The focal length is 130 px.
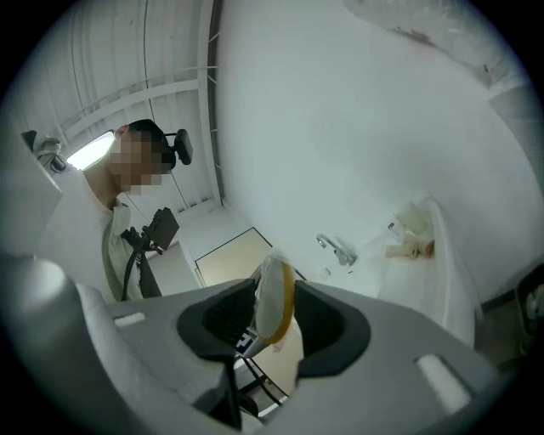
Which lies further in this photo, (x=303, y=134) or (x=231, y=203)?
(x=231, y=203)

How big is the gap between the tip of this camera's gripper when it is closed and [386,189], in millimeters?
595

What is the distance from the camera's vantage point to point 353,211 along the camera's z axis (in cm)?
59.9

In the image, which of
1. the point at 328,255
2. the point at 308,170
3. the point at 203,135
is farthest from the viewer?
the point at 203,135

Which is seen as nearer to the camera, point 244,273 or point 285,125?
point 285,125

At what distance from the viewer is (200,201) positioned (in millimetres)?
2123

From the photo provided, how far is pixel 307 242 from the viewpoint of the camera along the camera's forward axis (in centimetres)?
101.0

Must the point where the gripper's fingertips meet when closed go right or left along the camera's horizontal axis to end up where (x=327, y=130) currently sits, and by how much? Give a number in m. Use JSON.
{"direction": "right", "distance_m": 0.256}

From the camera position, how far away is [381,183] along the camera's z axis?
0.432 meters

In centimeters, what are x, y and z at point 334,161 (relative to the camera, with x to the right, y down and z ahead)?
(29.3, -26.6, 55.6)

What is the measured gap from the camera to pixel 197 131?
1.266 meters

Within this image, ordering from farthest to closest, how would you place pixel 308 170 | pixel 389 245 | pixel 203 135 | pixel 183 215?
pixel 183 215 > pixel 203 135 > pixel 308 170 > pixel 389 245

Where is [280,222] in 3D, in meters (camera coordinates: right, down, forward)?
(0.061, 0.055, 1.185)

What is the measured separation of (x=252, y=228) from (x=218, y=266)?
0.673 m

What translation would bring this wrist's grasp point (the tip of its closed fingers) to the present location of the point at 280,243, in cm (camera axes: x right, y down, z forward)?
(7.9, 24.5, 127.7)

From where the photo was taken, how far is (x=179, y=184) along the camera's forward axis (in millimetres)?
1631

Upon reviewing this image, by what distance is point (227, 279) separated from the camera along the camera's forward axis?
50.62 inches

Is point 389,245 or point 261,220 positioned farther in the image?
point 261,220

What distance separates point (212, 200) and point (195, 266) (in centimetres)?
119.1

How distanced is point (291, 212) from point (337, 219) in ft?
1.272

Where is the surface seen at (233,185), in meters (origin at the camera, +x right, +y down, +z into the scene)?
(-0.547, -0.417, 1.676)

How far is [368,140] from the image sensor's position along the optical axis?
0.394 meters

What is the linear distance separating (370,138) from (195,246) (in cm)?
227.5

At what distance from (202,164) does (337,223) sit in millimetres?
1877

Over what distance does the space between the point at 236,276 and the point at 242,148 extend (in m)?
1.325

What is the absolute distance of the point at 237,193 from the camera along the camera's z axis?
5.493 feet

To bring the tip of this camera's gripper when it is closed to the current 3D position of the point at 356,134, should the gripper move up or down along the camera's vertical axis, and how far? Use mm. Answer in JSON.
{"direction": "up", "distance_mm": 387}
